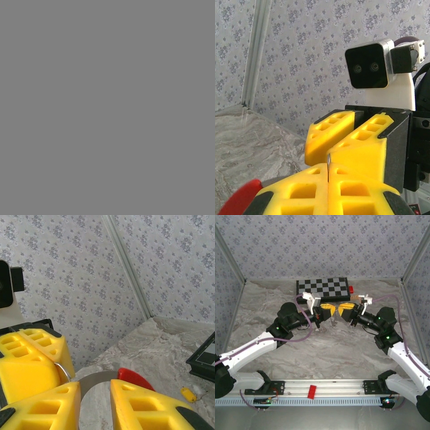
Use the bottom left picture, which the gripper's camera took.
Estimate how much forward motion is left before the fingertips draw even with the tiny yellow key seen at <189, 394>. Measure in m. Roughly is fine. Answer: About 0.24m.
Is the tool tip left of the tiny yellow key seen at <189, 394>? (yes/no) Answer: Yes
